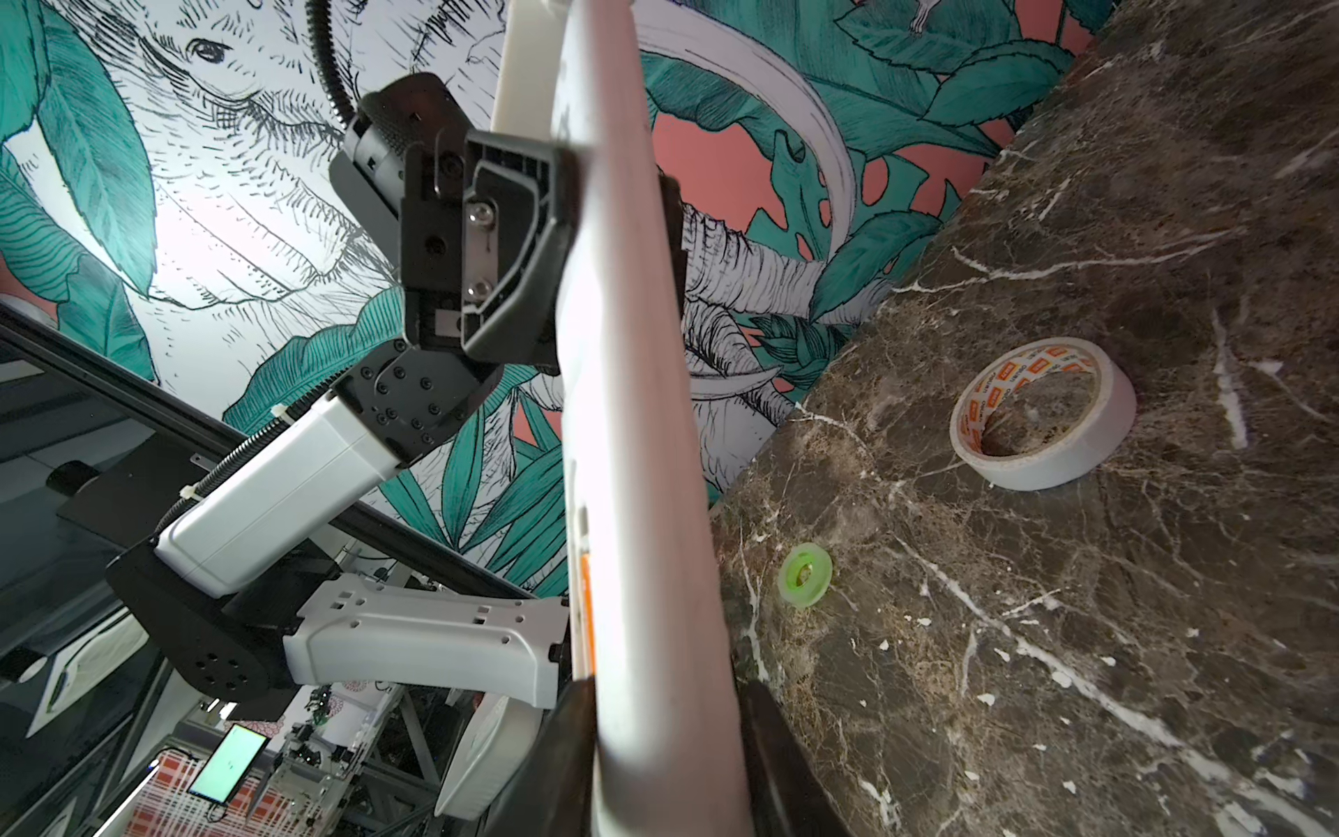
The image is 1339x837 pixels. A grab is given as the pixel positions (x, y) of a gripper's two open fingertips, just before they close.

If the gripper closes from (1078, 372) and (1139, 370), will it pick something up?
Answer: No

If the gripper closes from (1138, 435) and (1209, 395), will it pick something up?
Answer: No

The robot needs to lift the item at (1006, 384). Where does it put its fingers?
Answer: [[1080, 390], [1135, 351]]

